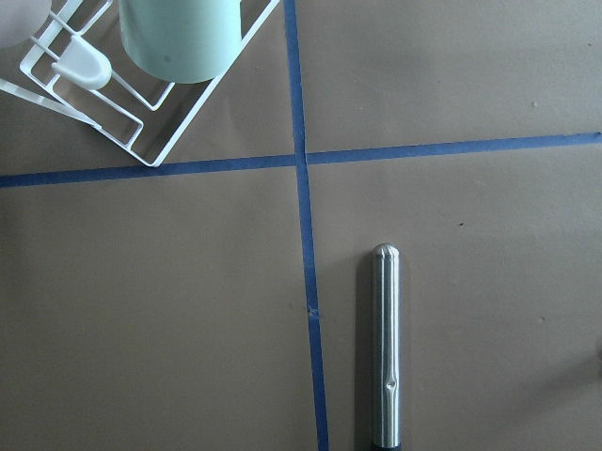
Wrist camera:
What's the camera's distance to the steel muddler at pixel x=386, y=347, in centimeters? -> 37 cm
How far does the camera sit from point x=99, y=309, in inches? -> 15 in
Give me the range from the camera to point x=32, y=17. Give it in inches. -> 11 in
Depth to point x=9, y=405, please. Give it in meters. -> 0.37 m
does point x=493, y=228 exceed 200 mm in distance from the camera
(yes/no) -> yes
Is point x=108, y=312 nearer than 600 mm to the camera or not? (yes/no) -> yes
